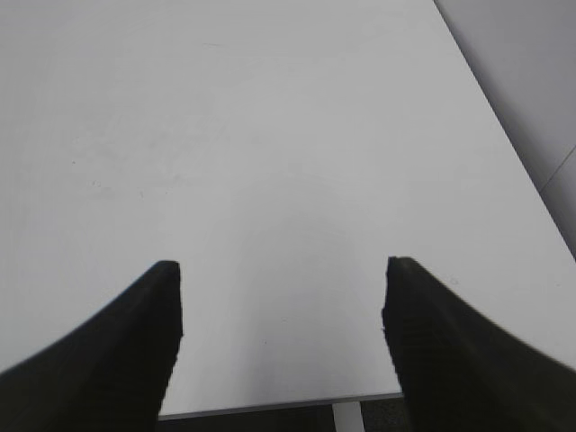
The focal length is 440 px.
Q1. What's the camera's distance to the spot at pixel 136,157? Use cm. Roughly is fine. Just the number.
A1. 45

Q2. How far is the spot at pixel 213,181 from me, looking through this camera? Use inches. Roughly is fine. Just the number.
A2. 17

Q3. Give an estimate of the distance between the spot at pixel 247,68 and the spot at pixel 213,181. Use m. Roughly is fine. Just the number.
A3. 0.18

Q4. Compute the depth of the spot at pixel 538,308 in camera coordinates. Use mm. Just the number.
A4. 376

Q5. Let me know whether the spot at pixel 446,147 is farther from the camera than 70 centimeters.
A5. no

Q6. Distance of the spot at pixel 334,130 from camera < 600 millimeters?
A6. yes

